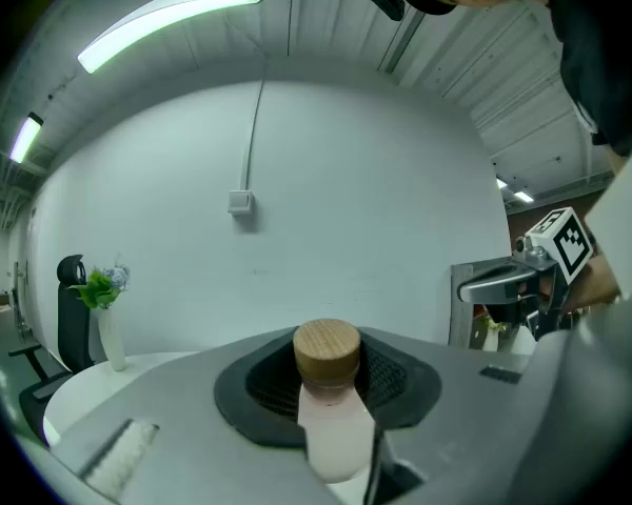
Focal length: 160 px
distance camera the bottle seen at column 328, row 350 ~66mm
Which is more close to camera, the surface at column 394, row 146 or the surface at column 182, row 257? The surface at column 182, row 257
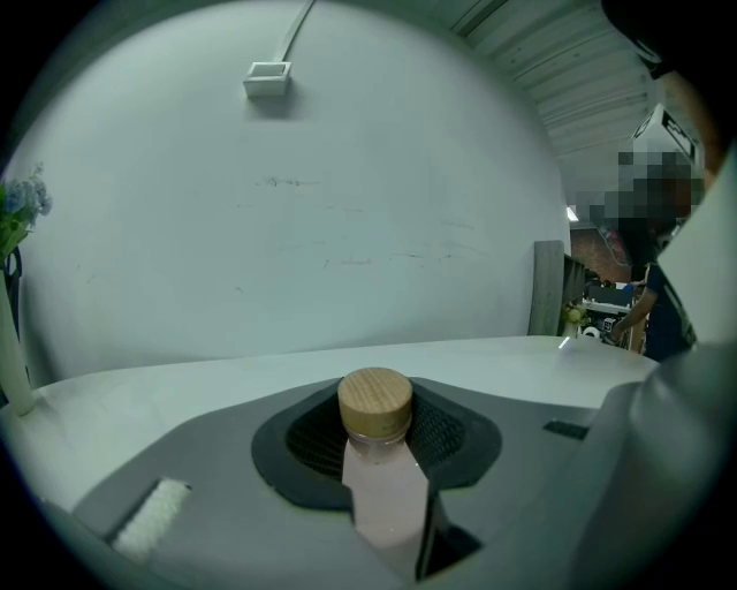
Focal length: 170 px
distance camera the surface at column 369, row 154 ~299mm
Which is more close to camera, the surface at column 301, row 198 or the surface at column 400, row 257? The surface at column 301, row 198
